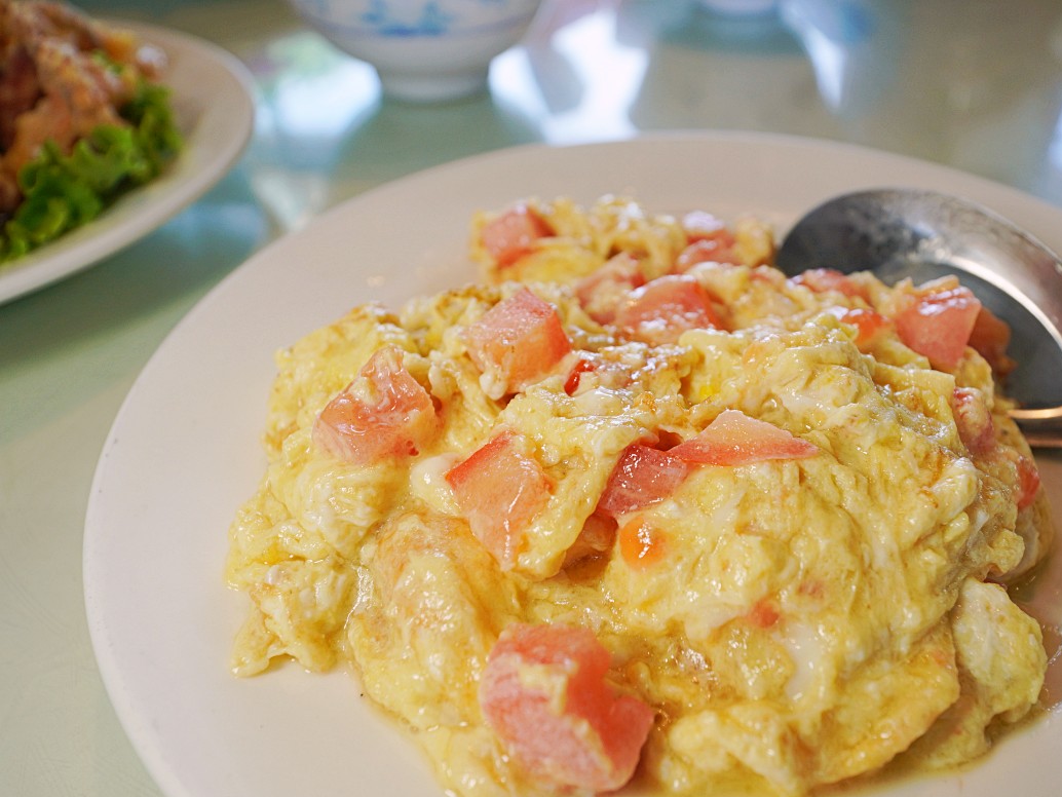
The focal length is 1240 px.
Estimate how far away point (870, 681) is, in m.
0.22
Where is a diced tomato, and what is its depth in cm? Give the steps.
Position in the image: (563, 708)
Opposite edges: (498, 638), (629, 780)
Apparent span = sqrt((629 - 498)**2 + (780 - 638)**2) = 193 px
Actual span ~ 3.2 cm
Depth = focal length * actual span / apparent span = 1240 * 3.2 / 193 = 20.6 cm
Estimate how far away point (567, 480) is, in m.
0.23
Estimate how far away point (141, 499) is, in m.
0.24
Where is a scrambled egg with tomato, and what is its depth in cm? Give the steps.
Position in the image: (653, 515)
Opposite edges: (259, 495), (1048, 534)
Apparent span = sqrt((1048 - 259)**2 + (534 - 495)**2) = 790 px
Actual span ~ 14.6 cm
Depth = focal length * actual span / apparent span = 1240 * 14.6 / 790 = 22.9 cm
